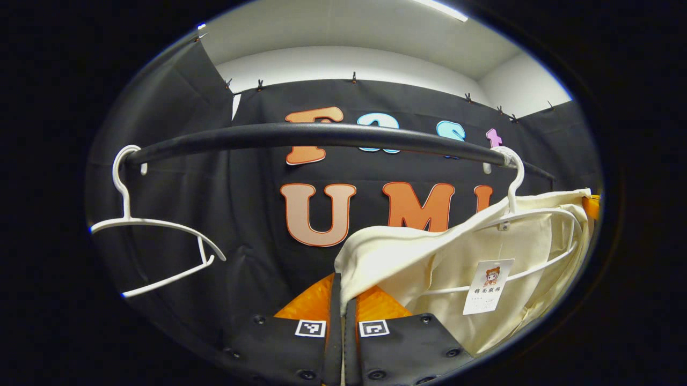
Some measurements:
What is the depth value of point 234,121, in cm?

79.3

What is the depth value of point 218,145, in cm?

11.5

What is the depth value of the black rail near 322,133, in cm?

12.5

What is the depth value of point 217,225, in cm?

62.4

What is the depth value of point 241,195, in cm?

77.4

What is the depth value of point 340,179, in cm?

77.6

